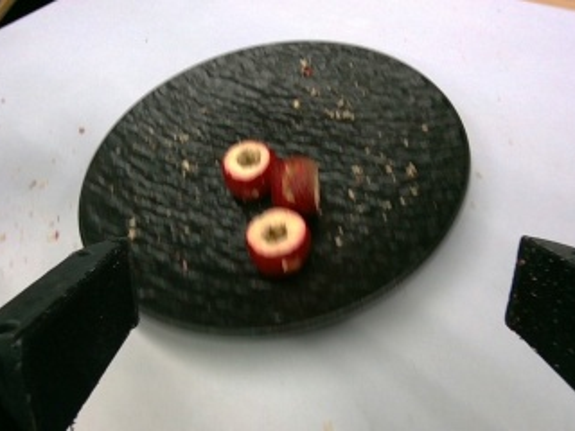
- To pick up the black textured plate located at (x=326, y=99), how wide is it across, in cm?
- 19.9 cm.
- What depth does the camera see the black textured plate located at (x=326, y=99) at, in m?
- 0.244 m.
